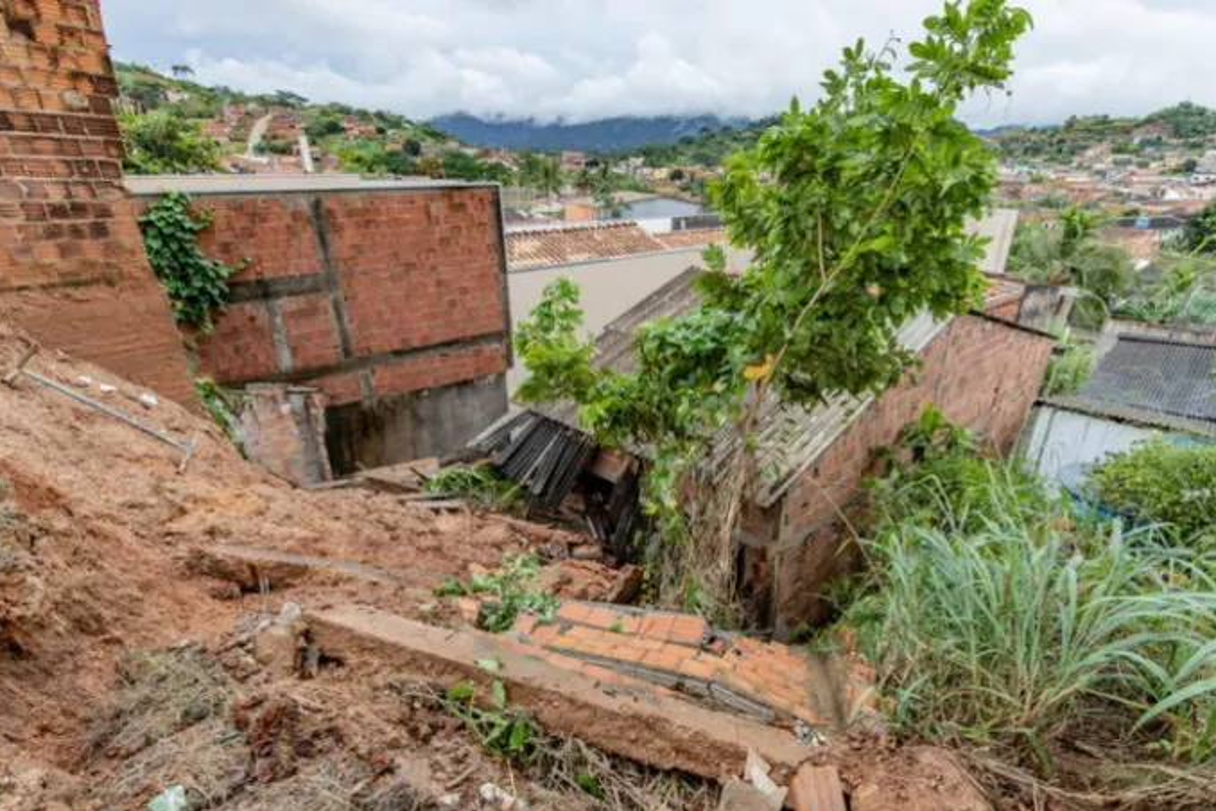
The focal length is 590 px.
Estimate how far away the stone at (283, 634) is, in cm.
212.7
